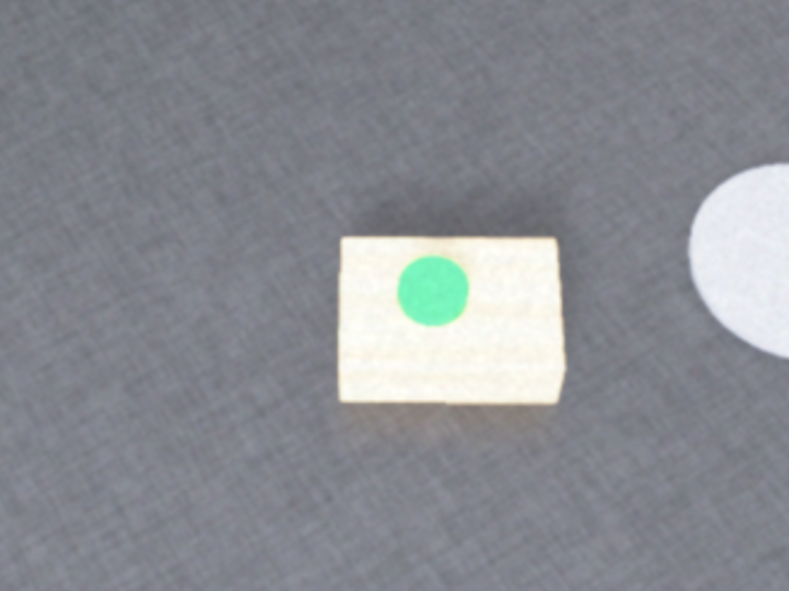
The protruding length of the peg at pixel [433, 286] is 7 millimetres.
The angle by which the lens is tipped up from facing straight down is 31 deg.
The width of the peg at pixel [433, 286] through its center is 27 millimetres.
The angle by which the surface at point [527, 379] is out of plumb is 1 deg.
